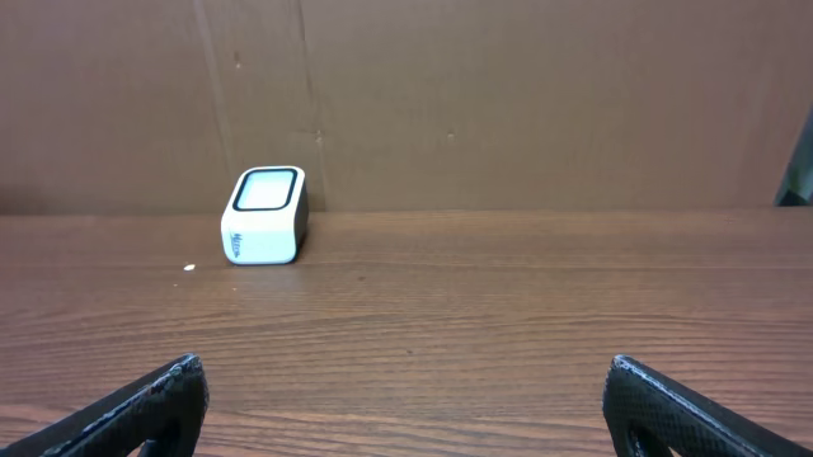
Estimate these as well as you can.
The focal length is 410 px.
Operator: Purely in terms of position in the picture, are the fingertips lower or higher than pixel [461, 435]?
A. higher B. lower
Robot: A
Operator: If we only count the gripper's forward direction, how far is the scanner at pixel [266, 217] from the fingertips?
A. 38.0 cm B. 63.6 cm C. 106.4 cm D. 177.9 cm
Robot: A
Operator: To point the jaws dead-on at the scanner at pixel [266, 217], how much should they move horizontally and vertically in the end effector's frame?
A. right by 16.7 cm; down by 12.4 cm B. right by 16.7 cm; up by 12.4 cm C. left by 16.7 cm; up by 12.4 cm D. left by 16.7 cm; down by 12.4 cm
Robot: D
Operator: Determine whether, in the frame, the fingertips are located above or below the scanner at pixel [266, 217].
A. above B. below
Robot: B
